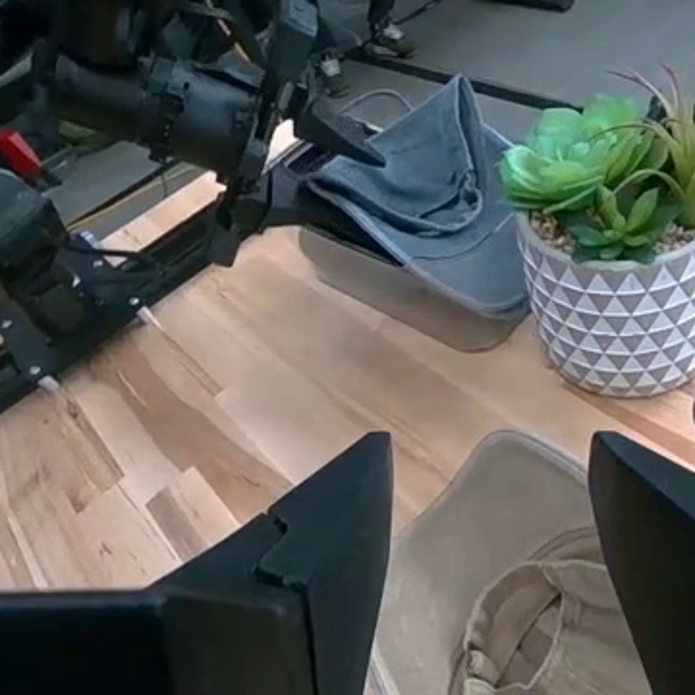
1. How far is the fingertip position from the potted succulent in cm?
28
